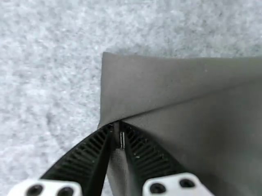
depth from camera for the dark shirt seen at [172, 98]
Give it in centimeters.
12.6 cm
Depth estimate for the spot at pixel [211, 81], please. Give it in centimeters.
12.2 cm
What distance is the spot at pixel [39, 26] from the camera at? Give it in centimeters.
12.3 cm
